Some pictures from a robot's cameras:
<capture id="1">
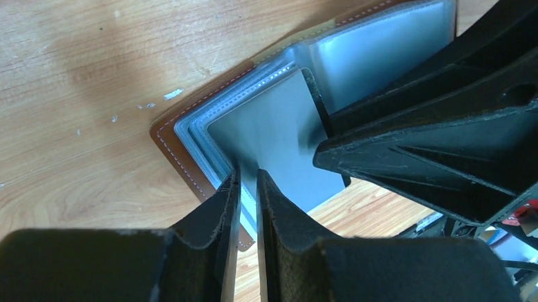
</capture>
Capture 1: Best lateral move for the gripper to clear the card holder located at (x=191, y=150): right.
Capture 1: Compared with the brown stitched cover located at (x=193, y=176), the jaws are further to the right in the image.
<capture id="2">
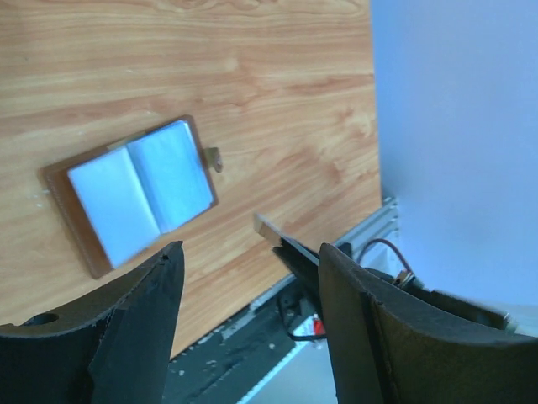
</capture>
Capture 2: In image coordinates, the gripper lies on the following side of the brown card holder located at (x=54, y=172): right.
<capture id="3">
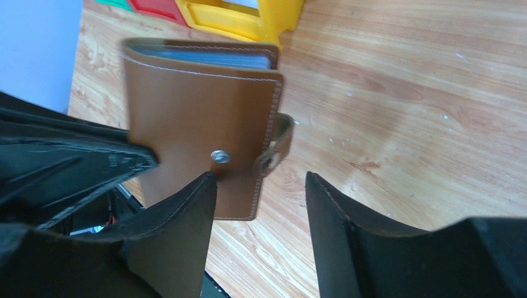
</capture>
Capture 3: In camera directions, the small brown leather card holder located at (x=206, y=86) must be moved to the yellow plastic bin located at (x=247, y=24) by 1.3 cm to the right, 7.6 cm up and 10.5 cm forward.
